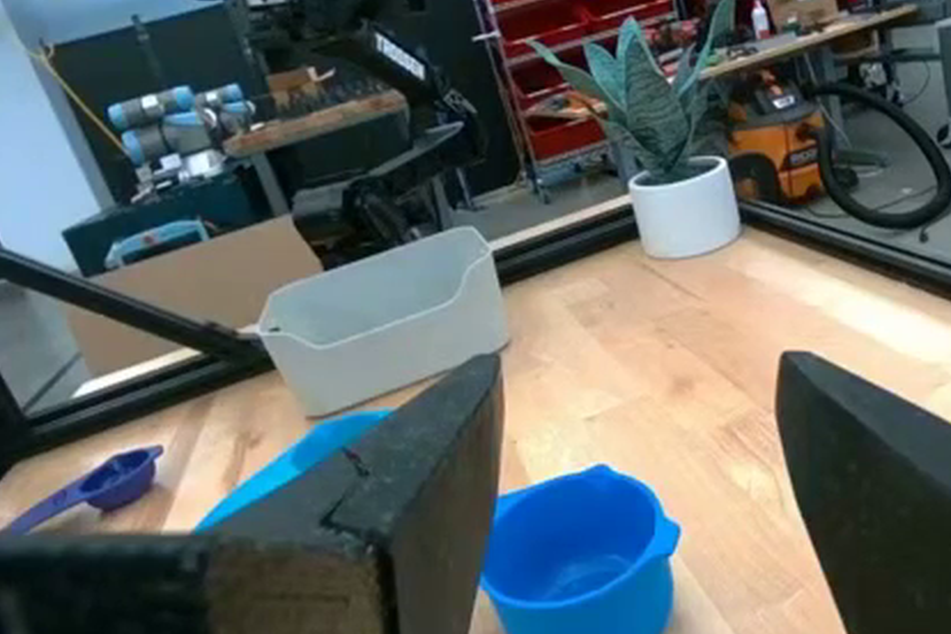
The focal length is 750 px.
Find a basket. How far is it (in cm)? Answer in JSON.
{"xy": [370, 299], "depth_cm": 67.5}
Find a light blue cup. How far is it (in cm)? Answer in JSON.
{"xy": [586, 536], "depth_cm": 34.1}
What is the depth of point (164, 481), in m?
0.553
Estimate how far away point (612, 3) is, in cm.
458.1
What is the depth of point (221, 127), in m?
2.645
